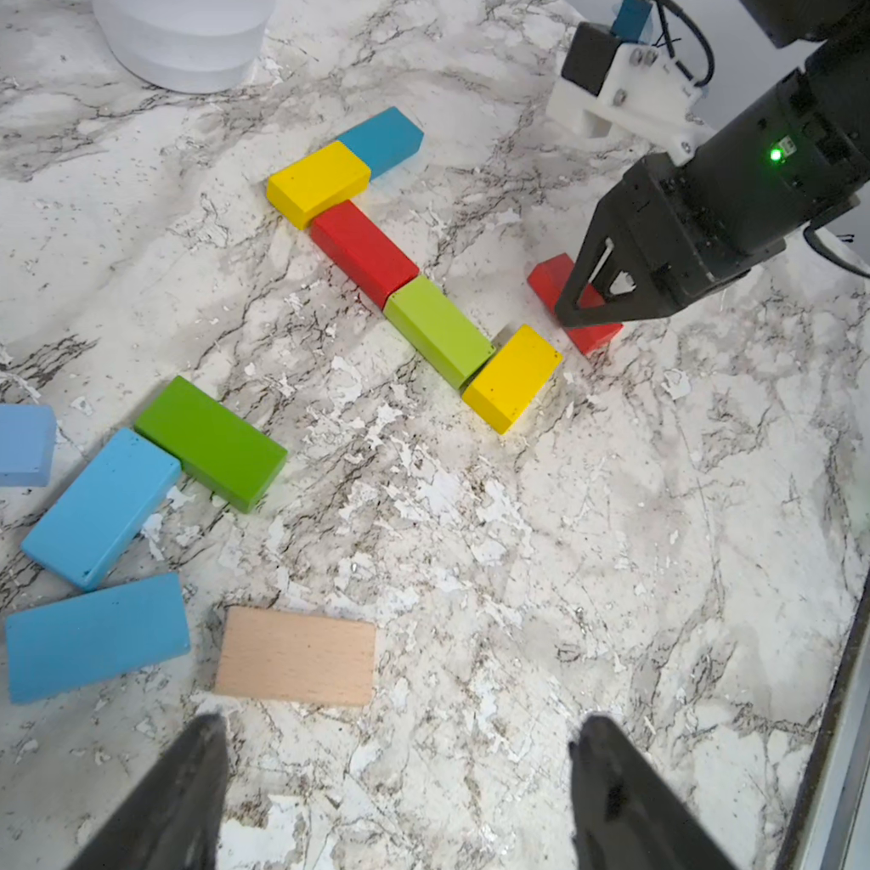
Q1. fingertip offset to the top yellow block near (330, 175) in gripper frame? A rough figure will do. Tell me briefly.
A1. 4 cm left, 5 cm up and 30 cm forward.

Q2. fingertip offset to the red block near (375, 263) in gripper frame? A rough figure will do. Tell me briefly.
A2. 1 cm left, 1 cm up and 26 cm forward.

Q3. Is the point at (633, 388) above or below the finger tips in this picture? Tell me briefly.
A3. The point at (633, 388) appears above the finger tips in the picture.

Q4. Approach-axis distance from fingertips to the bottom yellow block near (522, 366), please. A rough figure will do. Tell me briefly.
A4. Close to 23 cm.

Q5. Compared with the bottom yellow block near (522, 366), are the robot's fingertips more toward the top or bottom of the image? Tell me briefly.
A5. The robot's fingertips are closer to the bottom edge than the bottom yellow block near (522, 366).

